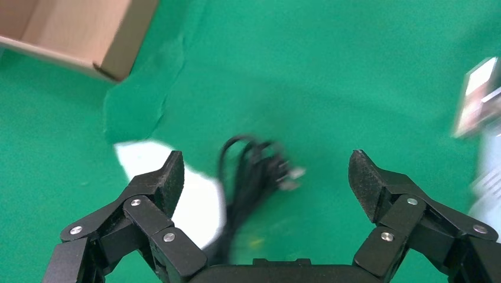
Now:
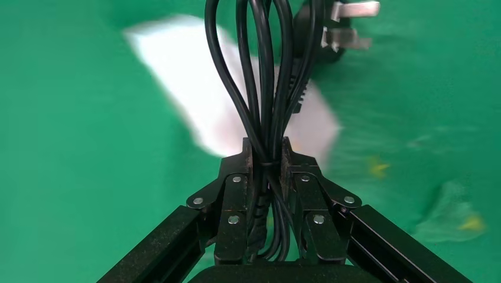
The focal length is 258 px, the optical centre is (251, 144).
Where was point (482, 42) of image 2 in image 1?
[313, 155]
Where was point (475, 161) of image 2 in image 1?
[319, 226]
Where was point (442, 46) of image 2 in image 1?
[293, 155]
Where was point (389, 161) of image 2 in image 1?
[269, 224]
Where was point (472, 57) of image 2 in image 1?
[309, 162]
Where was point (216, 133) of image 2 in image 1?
hidden
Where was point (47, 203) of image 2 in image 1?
out of view
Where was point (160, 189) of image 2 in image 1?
hidden
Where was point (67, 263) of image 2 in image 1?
out of view
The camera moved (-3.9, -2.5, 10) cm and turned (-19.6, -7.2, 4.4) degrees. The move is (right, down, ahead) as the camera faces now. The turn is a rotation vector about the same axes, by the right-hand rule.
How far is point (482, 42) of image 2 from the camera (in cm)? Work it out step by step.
In image 1: (313, 155)
Lens distortion: small
Without the rotation = (313, 155) rotated by (19.6, 7.2, -4.4) degrees = (350, 56)
Parallax in x = 350 − 482 = -132 px
Pixels from centre = 350 − 251 = 99 px
Depth = (focal length × move right − pixels from centre × move ahead) ÷ parallax = (258 × (-3.9) − 99 × 10) ÷ (-132) = (-1006.2 − 990) ÷ (-132) = -1996.2 ÷ (-132) = 15.1 cm
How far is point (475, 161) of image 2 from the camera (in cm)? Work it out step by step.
In image 1: (319, 226)
Lens distortion: small
Without the rotation = (319, 226) rotated by (19.6, 7.2, -4.4) degrees = (354, 130)
Parallax in x = 354 − 475 = -121 px
Pixels from centre = 354 − 251 = 103 px
Depth = (focal length × move right − pixels from centre × move ahead) ÷ parallax = (258 × (-3.9) − 103 × 10) ÷ (-121) = (-1006.2 − 1030) ÷ (-121) = -2036.2 ÷ (-121) = 16.8 cm
